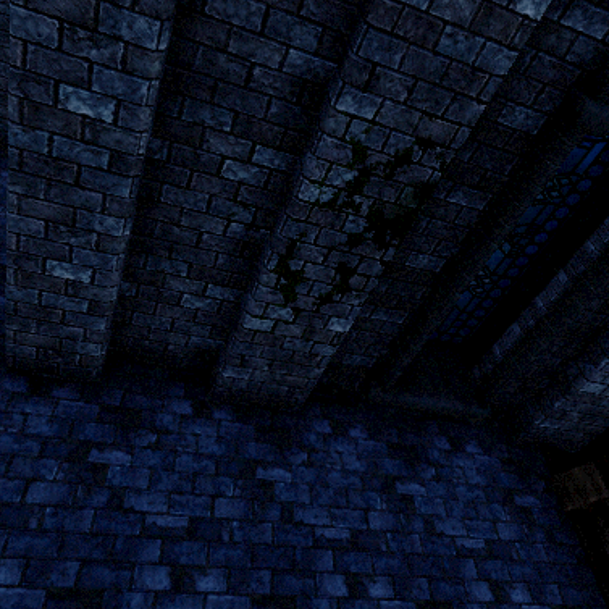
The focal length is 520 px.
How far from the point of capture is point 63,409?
495 centimetres

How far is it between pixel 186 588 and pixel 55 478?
1383 millimetres

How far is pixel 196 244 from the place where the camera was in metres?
4.38

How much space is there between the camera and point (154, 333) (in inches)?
204

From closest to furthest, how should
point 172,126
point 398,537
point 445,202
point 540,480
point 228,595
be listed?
1. point 172,126
2. point 445,202
3. point 228,595
4. point 398,537
5. point 540,480

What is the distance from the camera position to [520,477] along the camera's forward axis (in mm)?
6285

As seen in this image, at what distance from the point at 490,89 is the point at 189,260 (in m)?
2.77

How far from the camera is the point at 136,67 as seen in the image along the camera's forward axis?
2.98 meters

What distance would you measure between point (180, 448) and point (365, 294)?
7.47 feet

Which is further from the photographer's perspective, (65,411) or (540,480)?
(540,480)

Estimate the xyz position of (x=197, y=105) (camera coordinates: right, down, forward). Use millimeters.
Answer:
(-739, -1394, 3471)

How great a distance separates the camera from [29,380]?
502cm

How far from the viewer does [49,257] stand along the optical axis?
4.04m

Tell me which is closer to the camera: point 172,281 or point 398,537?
point 172,281

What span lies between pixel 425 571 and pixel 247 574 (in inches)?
67.2

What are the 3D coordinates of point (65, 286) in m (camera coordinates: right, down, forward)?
(-1.92, -0.17, 4.27)

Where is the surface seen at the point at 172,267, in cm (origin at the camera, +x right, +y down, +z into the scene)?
(-115, -35, 456)

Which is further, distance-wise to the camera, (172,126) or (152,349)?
(152,349)

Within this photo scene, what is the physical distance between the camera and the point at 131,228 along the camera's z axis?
416 centimetres

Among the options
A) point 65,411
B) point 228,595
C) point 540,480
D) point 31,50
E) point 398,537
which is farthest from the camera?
point 540,480

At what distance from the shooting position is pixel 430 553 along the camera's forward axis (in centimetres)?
527

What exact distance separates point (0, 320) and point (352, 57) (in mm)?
4342

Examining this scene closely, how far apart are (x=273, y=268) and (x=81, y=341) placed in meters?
1.91
